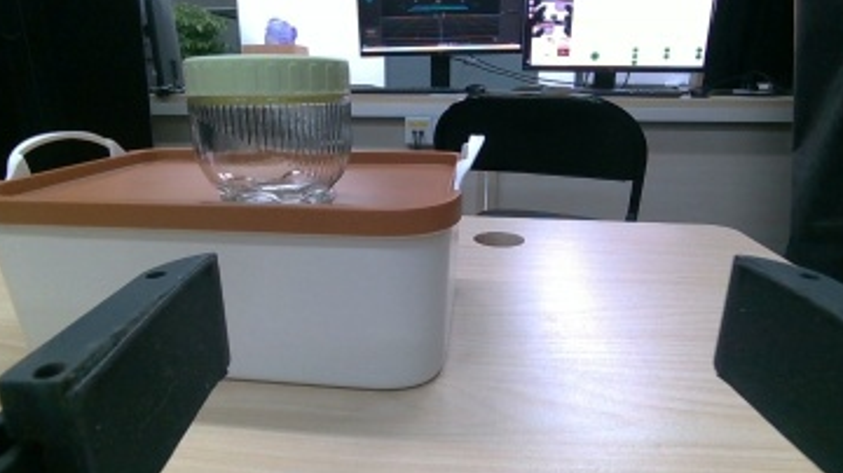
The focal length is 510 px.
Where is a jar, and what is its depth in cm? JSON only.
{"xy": [268, 101], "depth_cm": 21.9}
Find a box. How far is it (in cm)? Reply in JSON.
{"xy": [336, 268], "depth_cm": 23.4}
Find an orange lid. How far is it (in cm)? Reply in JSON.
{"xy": [144, 188], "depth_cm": 29.4}
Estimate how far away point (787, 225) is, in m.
1.535
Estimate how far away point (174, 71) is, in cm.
202.9
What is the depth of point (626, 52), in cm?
168.8
